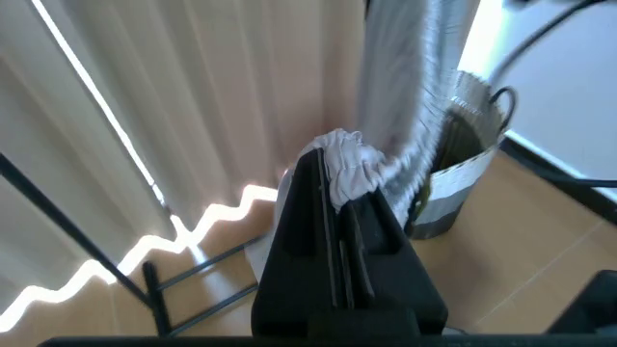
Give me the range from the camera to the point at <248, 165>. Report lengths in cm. Roughly 112.2 centimetres
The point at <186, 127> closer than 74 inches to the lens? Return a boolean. True
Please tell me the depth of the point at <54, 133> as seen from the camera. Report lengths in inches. Roughly 29.5 inches
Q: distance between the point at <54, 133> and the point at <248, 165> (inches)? Roughly 21.7 inches
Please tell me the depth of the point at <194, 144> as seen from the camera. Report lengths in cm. Roughly 95.1 centimetres
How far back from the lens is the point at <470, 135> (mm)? Roughly 1070 millimetres
